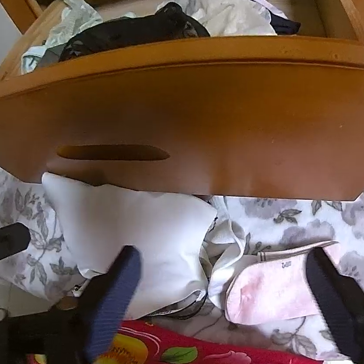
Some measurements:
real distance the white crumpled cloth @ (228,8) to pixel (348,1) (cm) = 10.2
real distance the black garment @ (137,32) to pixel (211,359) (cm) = 28.9
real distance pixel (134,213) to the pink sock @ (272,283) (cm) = 16.0
